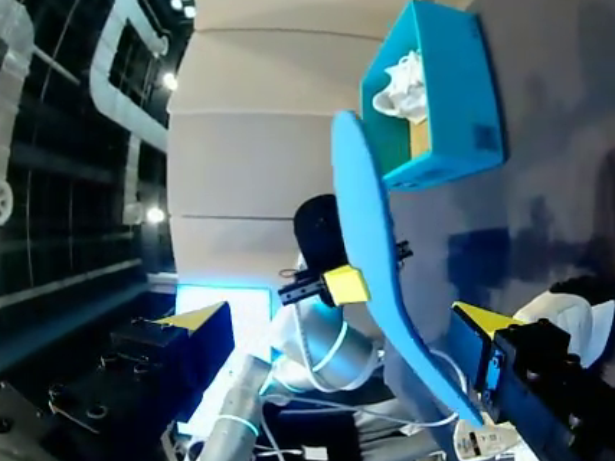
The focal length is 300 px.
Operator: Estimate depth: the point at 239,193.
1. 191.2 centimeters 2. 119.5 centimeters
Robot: 1
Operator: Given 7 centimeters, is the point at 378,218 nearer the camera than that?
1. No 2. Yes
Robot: 1
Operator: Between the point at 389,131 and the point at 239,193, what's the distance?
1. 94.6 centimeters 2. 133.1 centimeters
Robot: 2
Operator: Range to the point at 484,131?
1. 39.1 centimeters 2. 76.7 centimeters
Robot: 1
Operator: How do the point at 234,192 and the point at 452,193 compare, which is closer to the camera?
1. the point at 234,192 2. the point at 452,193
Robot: 2
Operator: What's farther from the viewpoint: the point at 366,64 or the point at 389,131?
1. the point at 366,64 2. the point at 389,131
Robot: 1
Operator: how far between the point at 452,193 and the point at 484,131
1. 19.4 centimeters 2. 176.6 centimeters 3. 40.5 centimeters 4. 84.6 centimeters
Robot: 1
